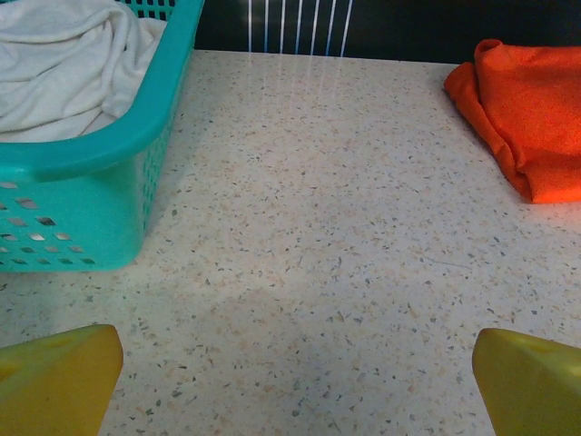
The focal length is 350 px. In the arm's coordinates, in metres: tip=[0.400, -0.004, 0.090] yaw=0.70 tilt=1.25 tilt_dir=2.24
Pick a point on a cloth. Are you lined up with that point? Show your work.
Cloth: at (517, 94)
Spot straight below the gripper: (278, 427)
Error right in the picture ≈ 0.188 m
Error up in the picture ≈ 0.238 m
Picture right, in the arm's axes = (cos(yaw), sin(yaw)) = (cos(0.70), sin(0.70)) = (0.765, 0.644)
Picture up, in the arm's axes = (-sin(yaw), cos(yaw)) = (-0.644, 0.765)
Move = error right × picture right + error up × picture up = 0.188 × (0.765, 0.644) + 0.238 × (-0.644, 0.765) = (-0.009, 0.303) m
New position = tip + move = (0.400, -0.004) + (-0.009, 0.303) = (0.391, 0.299) m
Length of the move = √((-0.009)² + 0.303²) = 0.303 m
Lined up (within 0.02 m)? 0.303 ≥ 0.02, so no
